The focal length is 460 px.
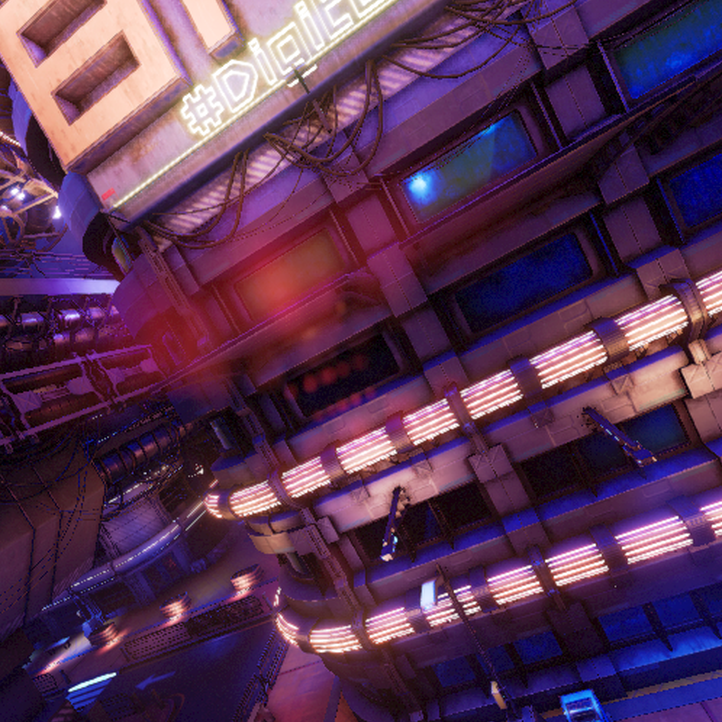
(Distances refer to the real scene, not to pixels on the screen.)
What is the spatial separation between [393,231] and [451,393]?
420 centimetres

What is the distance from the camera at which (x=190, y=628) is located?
2686 centimetres

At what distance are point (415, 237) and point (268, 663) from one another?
22.0m

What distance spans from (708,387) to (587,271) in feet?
11.9

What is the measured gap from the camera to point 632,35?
10.5 m

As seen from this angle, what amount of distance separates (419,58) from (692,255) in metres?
7.11

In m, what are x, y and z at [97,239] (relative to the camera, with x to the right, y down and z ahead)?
(-7.69, -3.49, 13.35)

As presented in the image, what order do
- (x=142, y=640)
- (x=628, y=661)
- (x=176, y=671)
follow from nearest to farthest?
(x=628, y=661), (x=176, y=671), (x=142, y=640)

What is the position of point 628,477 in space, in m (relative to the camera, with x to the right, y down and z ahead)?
(6.56, 2.92, 11.67)

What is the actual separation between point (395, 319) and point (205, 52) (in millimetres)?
7138

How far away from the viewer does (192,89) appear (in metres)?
10.2

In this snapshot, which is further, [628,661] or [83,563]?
[83,563]

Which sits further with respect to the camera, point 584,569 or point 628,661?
point 628,661

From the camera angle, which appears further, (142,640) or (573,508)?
(142,640)

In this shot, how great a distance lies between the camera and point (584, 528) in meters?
11.6

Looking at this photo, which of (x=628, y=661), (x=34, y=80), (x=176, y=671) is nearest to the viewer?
(x=34, y=80)

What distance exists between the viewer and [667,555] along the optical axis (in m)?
11.5

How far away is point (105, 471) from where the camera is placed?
24.4 metres

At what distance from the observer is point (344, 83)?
10435mm

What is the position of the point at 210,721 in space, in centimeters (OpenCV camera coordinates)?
(-658, 1573, 1884)

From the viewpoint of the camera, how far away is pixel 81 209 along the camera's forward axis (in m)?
12.4

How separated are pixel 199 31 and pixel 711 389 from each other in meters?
13.1

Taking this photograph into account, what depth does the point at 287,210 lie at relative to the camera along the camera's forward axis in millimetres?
11483
